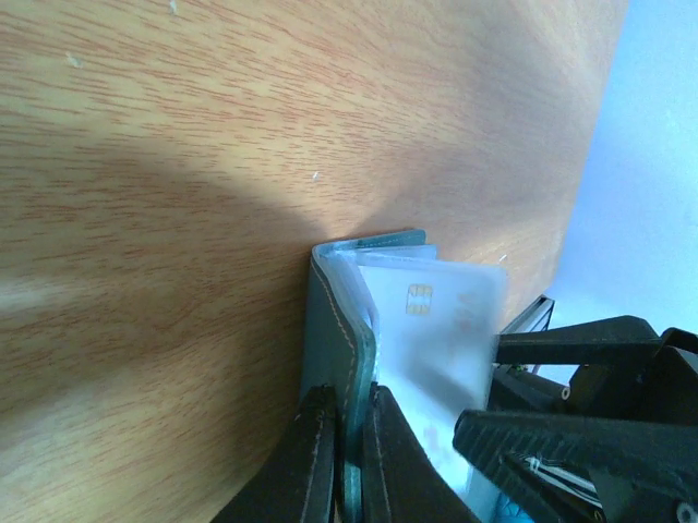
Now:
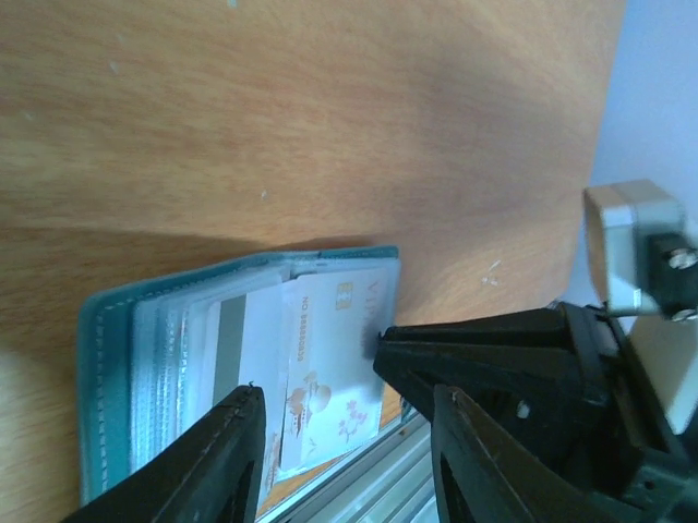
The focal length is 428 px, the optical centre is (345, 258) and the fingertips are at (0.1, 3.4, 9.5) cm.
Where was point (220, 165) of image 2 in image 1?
[278, 137]
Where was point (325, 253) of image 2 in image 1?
[364, 241]
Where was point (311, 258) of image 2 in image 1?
[352, 247]
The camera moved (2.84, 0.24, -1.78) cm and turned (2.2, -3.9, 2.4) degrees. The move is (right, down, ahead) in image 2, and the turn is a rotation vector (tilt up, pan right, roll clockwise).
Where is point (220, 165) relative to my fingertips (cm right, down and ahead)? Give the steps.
Same point in image 1: (278, 137)
Lens distortion: small
Corrected for the turn = (278, 137) rotated by (-2.2, 3.9, -2.4) degrees = (304, 158)
Shift in x = 304 - 220 = 84 px
Pixels from centre = 304 - 345 = -41 px
Depth = (focal length * move right - pixels from centre * move ahead) / shift = (428 * 2.84 - (-41) * (-1.78)) / 84 = (1215.52 - 72.98) / 84 = 1142.54 / 84 = 13.6 cm
Right of the camera = (x - centre x) * depth / focal length = (220 - 345) * 13.6 / 428 = -4.0 cm
Down from the camera = (y - centre y) * depth / focal length = (165 - 258) * 13.6 / 428 = -3.0 cm
From the fingertips = (right, down, depth) - fingertips = (-4.0, -3.0, 13.6) - (0.1, 3.4, 9.5) = (-4.1, -6.4, 4.1) cm
Would closing now pinch that exact spot? no
